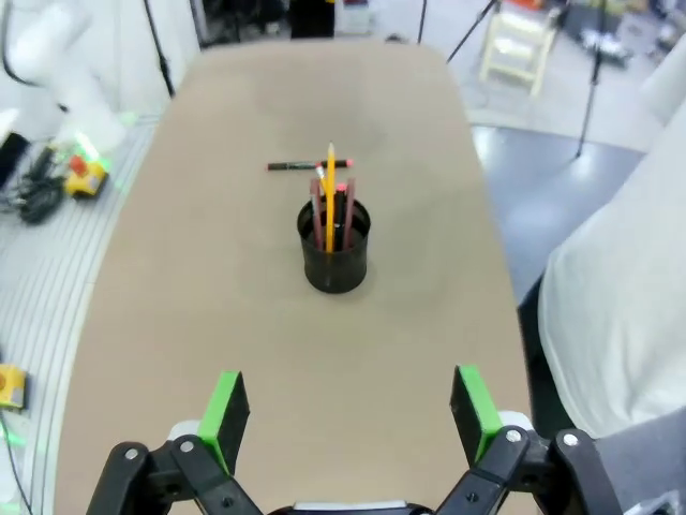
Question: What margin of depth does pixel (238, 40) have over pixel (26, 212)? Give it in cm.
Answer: roughly 184.0 cm

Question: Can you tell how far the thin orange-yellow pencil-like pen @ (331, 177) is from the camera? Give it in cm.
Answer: roughly 42.9 cm

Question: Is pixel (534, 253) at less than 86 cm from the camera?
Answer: no

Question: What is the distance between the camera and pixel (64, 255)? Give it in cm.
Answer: roughly 68.5 cm

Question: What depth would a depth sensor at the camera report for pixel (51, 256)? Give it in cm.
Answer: roughly 68.2 cm

